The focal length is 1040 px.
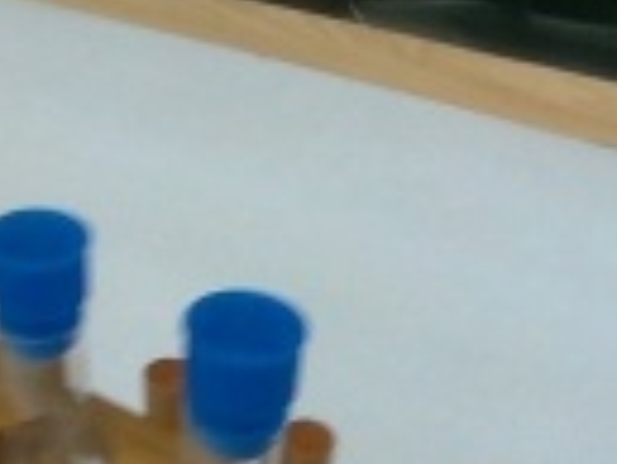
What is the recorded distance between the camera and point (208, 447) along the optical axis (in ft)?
0.461

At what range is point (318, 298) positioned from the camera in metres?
0.343

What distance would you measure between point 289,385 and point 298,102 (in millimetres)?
328

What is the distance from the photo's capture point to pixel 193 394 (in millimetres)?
136

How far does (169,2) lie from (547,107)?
0.218 meters

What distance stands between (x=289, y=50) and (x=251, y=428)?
1.396ft

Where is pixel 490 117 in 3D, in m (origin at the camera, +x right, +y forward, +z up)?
(0.072, 0.450, 0.046)

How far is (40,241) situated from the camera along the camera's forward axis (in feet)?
0.494

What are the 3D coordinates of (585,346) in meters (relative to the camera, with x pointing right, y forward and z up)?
(0.083, 0.331, -0.036)

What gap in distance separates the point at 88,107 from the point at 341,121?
0.108 meters

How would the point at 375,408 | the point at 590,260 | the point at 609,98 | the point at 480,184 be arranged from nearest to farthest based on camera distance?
the point at 375,408, the point at 590,260, the point at 480,184, the point at 609,98

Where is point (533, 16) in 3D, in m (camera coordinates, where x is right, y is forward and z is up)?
(0.416, 2.107, 0.406)

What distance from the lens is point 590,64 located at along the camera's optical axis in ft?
6.419

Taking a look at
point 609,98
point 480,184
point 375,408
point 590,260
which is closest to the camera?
point 375,408

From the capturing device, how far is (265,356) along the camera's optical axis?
0.132 meters

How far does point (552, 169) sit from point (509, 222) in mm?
44

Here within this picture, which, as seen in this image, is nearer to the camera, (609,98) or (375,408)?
(375,408)

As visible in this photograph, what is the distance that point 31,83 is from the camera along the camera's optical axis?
459 millimetres

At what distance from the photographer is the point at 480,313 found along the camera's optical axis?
342 mm

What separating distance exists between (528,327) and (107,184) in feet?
0.536

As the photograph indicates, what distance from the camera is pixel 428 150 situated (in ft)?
1.396

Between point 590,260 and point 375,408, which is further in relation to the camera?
point 590,260
